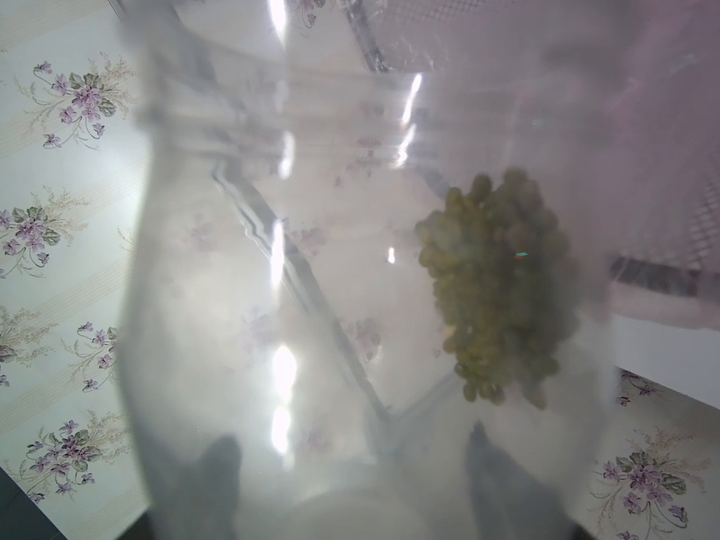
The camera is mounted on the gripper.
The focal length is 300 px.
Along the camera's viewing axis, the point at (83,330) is 52 cm out.
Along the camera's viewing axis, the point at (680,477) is 40 cm out.
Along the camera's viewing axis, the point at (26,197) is 47 cm out.
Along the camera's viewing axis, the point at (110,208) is 50 cm out.
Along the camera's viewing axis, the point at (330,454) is 15 cm out.
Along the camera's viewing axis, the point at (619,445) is 45 cm out.
